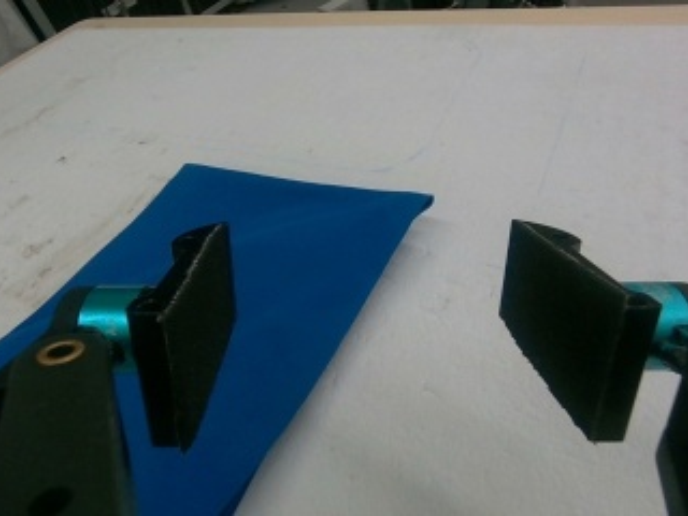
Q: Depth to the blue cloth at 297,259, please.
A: 23.7 centimeters
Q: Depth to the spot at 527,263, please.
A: 9.8 centimeters
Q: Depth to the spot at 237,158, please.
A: 32.8 centimeters
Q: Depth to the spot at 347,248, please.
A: 23.5 centimeters
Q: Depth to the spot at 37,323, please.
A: 24.8 centimeters
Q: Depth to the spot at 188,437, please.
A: 7.9 centimeters
